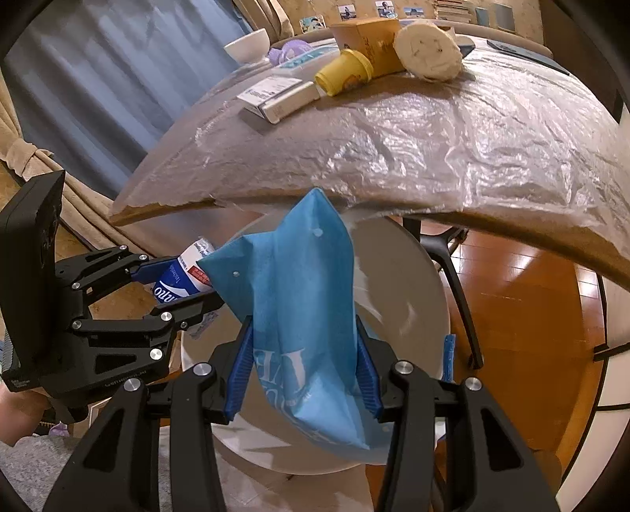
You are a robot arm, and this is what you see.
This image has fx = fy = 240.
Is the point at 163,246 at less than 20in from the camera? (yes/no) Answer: No
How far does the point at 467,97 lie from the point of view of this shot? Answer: About 11cm
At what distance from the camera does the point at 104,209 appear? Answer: About 58cm
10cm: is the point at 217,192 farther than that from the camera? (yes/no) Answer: Yes
